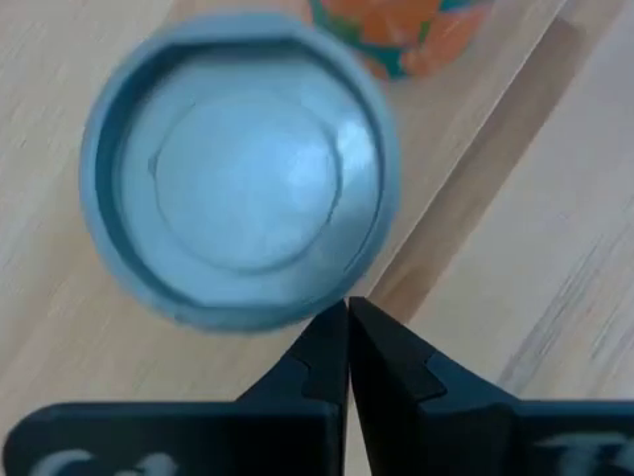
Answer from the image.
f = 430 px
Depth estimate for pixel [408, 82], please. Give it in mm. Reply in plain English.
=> Around 142mm.
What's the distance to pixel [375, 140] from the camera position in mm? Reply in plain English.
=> Somewhere near 87mm.
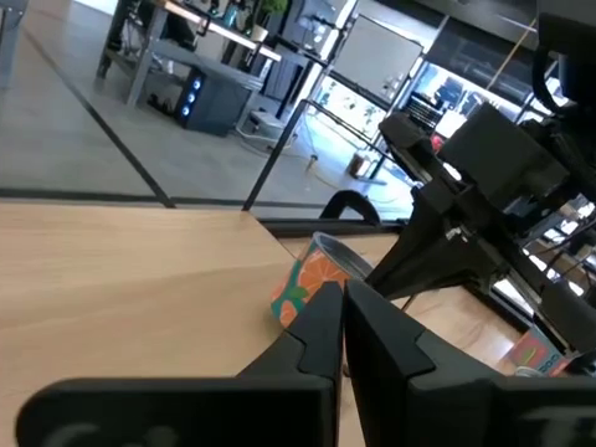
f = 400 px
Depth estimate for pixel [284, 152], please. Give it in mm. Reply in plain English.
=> Around 4443mm.
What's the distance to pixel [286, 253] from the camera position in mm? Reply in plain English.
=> Somewhere near 407mm.
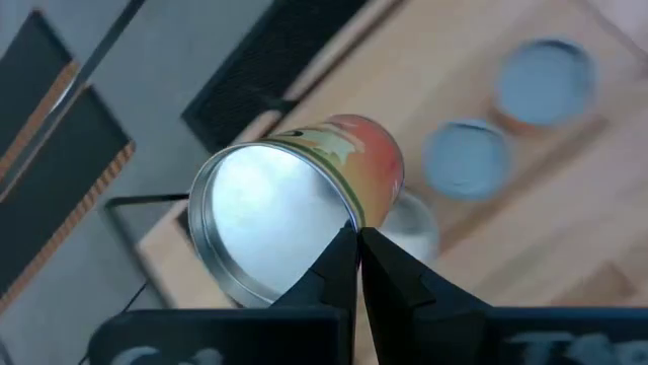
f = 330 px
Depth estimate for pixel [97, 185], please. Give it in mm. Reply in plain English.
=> Around 1686mm.
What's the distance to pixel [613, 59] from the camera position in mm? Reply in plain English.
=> Somewhere near 276mm.
